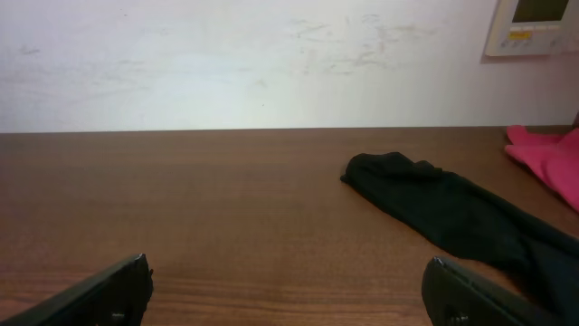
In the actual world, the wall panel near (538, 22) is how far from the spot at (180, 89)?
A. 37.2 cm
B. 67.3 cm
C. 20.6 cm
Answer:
B.
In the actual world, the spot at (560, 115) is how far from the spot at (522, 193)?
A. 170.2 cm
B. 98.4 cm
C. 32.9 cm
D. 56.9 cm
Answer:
C.
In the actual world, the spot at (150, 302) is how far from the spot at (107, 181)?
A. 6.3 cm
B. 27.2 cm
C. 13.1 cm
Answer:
B.
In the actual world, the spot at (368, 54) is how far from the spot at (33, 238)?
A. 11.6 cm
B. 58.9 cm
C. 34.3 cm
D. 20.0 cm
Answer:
B.
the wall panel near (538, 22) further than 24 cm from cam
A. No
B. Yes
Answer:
B.
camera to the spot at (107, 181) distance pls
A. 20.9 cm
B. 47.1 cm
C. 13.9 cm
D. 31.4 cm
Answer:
B.
